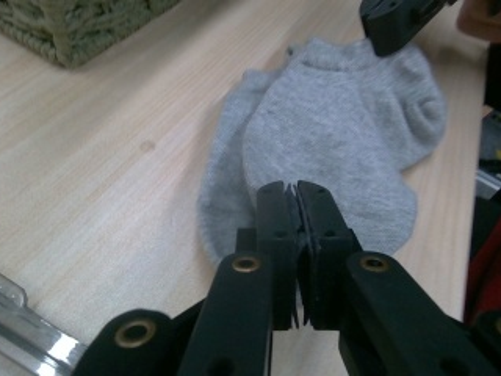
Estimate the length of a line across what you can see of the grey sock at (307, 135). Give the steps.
True size ≈ 6.6 cm
Edges: (256, 111), (402, 181)
Size in the image = √((402 − 256)² + (181 − 111)²) = 162 px
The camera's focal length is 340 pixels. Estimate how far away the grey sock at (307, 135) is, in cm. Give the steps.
Depth = focal length × true size ÷ size in the image = 340 × 6.6 ÷ 162 = 13.9 cm
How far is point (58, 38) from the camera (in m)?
0.139
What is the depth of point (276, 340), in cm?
11.7
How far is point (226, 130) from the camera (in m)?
0.145
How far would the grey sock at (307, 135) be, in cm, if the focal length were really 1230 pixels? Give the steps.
Depth = focal length × true size ÷ size in the image = 1230 × 6.6 ÷ 162 = 50.1 cm
